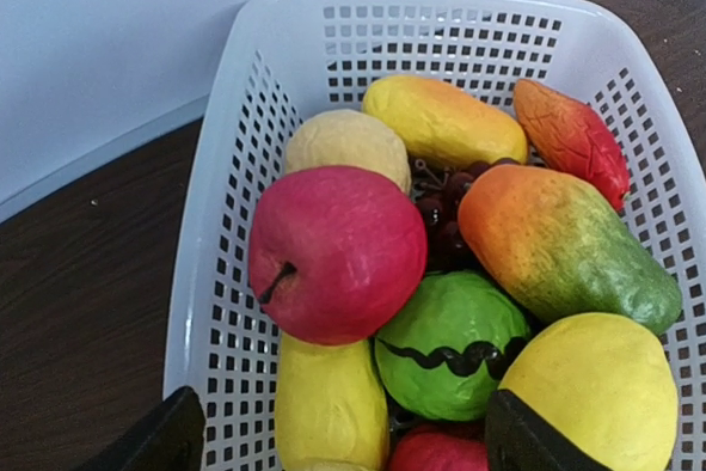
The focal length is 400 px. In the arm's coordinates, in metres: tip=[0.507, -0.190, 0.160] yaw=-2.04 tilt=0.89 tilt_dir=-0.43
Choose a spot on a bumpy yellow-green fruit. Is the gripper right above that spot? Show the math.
Bumpy yellow-green fruit: at (338, 136)
Where the gripper would land: (352, 405)
Gap right in the picture ≈ -0.006 m
Gap up in the picture ≈ 0.133 m
Picture right, in the arm's axes = (cos(yaw), sin(yaw)) = (cos(-2.04), sin(-2.04)) = (-0.452, -0.892)
Picture up, in the arm's axes = (-sin(yaw), cos(yaw)) = (0.892, -0.452)
Move = gap right · picture right + gap up · picture up = -0.006 · (-0.452, -0.892) + 0.133 · (0.892, -0.452) = (0.121, -0.055) m
Goal = tip + move = (0.507, -0.190) + (0.121, -0.055) = (0.628, -0.245) m
Length of the move = √(0.121² + (-0.055)²) = 0.133 m
Lined up (within 0.02 m)? 0.133 ≥ 0.02, so no
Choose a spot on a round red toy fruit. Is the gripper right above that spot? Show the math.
Round red toy fruit: at (431, 453)
Where the gripper would land: (352, 405)
Gap right in the picture ≈ 0.035 m
Gap up in the picture ≈ -0.024 m
Picture right, in the arm's axes = (cos(yaw), sin(yaw)) = (cos(-2.04), sin(-2.04)) = (-0.452, -0.892)
Picture up, in the arm's axes = (-sin(yaw), cos(yaw)) = (0.892, -0.452)
Move = gap right · picture right + gap up · picture up = 0.035 · (-0.452, -0.892) + (-0.024) · (0.892, -0.452) = (-0.037, -0.020) m
Goal = tip + move = (0.507, -0.190) + (-0.037, -0.020) = (0.470, -0.210) m
Length of the move = √((-0.037)² + (-0.020)²) = 0.042 m
Lined up (within 0.02 m)? 0.042 ≥ 0.02, so no
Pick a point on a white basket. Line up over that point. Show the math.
White basket: at (307, 47)
Where the gripper would land: (352, 405)
Gap right in the picture ≈ -0.028 m
Gap up in the picture ≈ 0.215 m
Picture right, in the arm's axes = (cos(yaw), sin(yaw)) = (cos(-2.04), sin(-2.04)) = (-0.452, -0.892)
Picture up, in the arm's axes = (-sin(yaw), cos(yaw)) = (0.892, -0.452)
Move = gap right · picture right + gap up · picture up = -0.028 · (-0.452, -0.892) + 0.215 · (0.892, -0.452) = (0.204, -0.072) m
Goal = tip + move = (0.507, -0.190) + (0.204, -0.072) = (0.711, -0.262) m
Length of the move = √(0.204² + (-0.072)²) = 0.216 m
Lined up before the move (within 0.02 m)? 0.216 ≥ 0.02, so no
